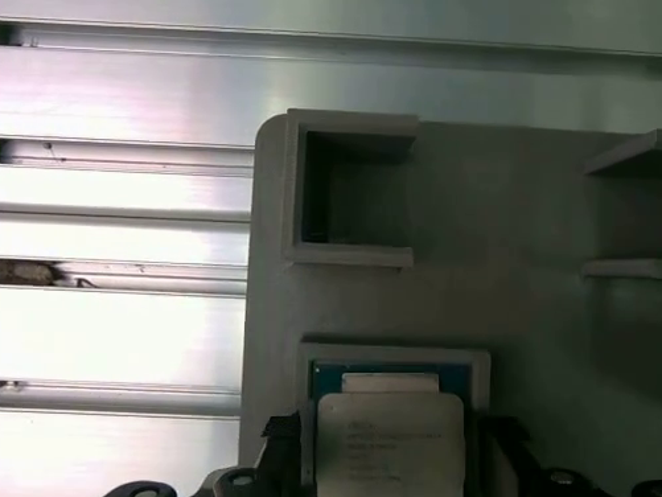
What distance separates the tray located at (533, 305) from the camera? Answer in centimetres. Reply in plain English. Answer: Its depth is about 16.5cm.
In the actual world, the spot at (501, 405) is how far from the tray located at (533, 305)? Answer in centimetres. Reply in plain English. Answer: 3.3cm
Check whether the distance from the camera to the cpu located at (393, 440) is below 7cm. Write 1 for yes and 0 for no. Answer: 0
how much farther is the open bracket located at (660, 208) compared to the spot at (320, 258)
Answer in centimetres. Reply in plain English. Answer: 3.4cm.
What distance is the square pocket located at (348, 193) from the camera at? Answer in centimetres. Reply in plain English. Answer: Depth: 16.8cm.
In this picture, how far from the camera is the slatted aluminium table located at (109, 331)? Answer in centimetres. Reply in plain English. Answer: It's 17.6cm away.
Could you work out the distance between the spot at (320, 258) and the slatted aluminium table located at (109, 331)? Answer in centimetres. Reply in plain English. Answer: Around 8.8cm.
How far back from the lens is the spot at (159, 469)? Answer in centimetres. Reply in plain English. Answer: It's about 17.5cm away.
